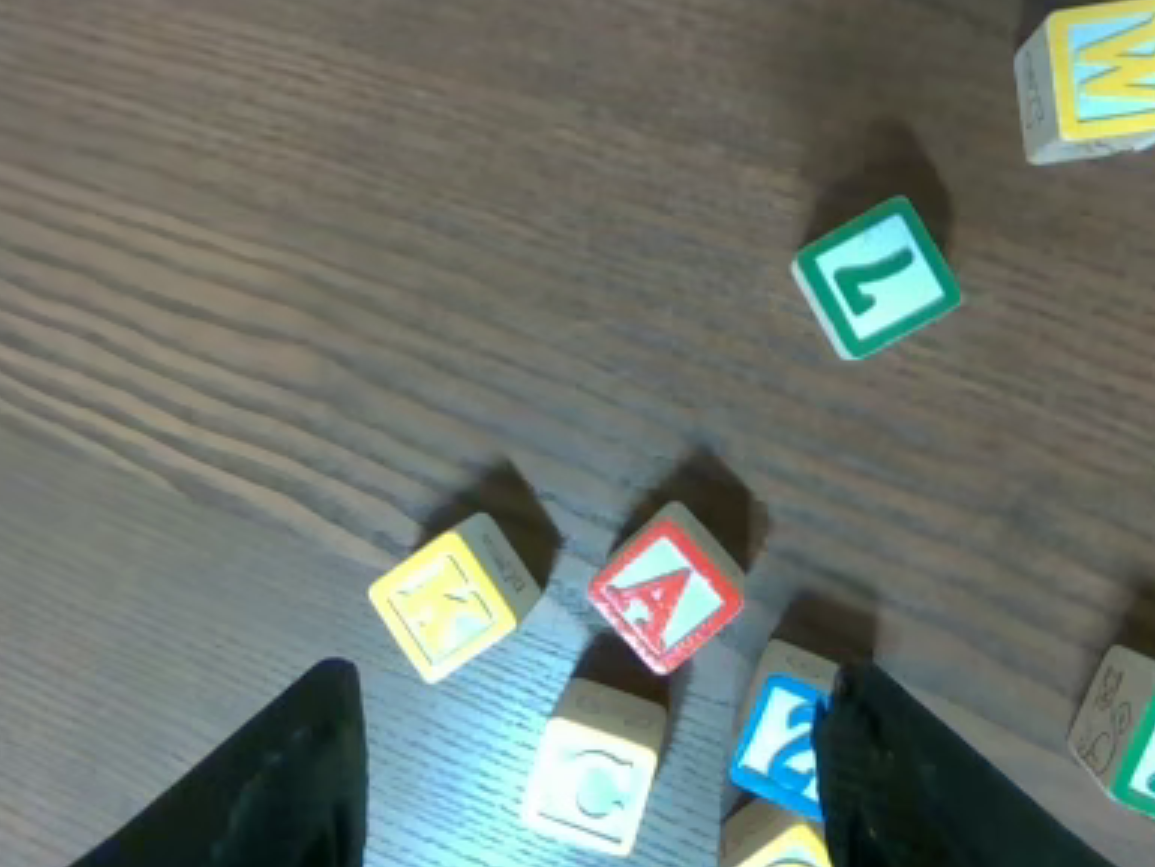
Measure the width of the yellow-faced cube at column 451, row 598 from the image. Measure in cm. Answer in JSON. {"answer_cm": 3.7}
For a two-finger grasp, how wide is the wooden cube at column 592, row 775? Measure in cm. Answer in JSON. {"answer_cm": 3.0}
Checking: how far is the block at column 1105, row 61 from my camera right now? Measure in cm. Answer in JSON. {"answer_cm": 22.1}
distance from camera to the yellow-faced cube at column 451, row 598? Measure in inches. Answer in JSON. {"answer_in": 9.8}
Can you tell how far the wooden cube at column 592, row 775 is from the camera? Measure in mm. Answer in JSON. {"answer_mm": 245}
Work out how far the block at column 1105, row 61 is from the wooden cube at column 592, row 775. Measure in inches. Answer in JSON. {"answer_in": 8.3}
